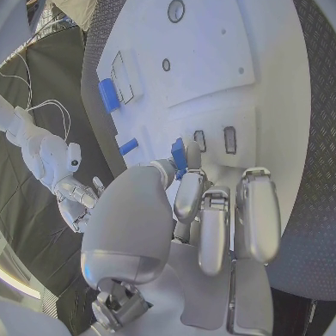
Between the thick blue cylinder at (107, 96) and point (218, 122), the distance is 8.9 inches.
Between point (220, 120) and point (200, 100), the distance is 1.2 inches.
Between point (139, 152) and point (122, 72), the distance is 5.3 inches.
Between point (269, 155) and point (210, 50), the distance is 3.8 inches.
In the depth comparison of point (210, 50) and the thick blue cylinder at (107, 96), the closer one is point (210, 50).
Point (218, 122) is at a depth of 4.3 inches.
